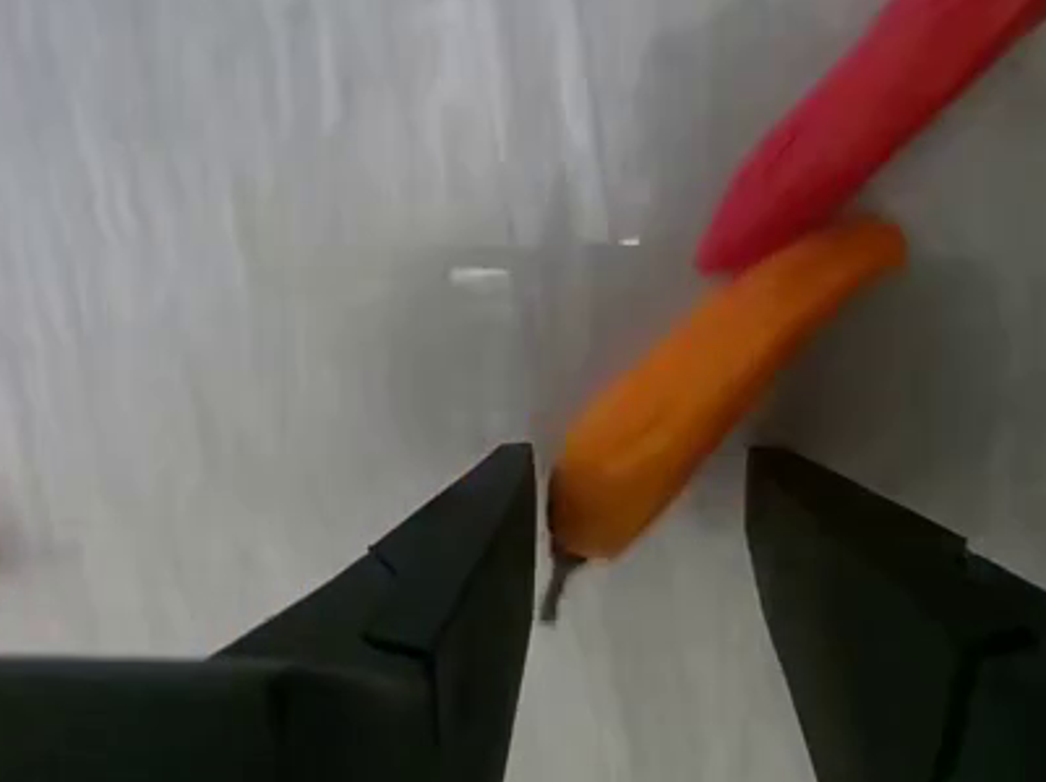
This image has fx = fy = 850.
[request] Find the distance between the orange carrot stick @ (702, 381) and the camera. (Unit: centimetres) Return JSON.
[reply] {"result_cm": 9.3}
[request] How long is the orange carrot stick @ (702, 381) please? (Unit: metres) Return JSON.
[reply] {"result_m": 0.051}
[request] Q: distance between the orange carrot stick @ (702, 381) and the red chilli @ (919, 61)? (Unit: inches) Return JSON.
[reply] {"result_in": 1.5}
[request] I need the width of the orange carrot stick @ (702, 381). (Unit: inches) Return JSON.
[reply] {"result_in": 0.5}
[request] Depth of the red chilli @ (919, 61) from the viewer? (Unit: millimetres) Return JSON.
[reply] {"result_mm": 83}
